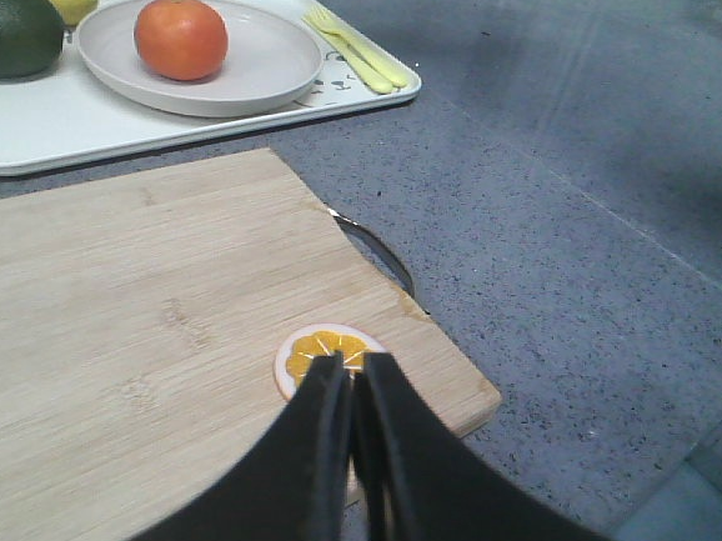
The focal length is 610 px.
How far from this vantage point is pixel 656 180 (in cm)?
52.3

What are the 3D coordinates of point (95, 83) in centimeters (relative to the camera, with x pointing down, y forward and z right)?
(-14.7, 47.7, -20.8)

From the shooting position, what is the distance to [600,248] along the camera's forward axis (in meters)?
0.435

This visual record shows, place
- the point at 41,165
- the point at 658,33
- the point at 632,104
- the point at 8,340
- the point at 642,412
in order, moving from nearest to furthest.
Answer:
1. the point at 8,340
2. the point at 642,412
3. the point at 41,165
4. the point at 632,104
5. the point at 658,33

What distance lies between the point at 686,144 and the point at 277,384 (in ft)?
1.603

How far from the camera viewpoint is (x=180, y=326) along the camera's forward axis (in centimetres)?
30.3

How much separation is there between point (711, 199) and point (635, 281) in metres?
0.160

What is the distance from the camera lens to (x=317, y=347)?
0.301 metres

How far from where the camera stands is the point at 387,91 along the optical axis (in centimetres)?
54.4

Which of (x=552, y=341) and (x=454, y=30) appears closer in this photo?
(x=552, y=341)

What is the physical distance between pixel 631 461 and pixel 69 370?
0.883ft

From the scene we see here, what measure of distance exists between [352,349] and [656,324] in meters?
0.204

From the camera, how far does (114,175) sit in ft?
1.321

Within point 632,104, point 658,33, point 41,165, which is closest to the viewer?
point 41,165

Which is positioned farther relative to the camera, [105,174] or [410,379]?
[105,174]

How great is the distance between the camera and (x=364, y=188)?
1.445ft

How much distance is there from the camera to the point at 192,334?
0.301 m

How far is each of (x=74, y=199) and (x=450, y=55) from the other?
438mm

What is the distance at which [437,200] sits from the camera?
0.444 m

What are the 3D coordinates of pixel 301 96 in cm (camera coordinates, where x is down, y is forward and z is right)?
(-14.8, 51.9, -5.1)

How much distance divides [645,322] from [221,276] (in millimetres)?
258

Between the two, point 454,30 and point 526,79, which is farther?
point 454,30

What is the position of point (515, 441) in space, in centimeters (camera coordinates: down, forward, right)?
(8.3, 30.4, 7.5)
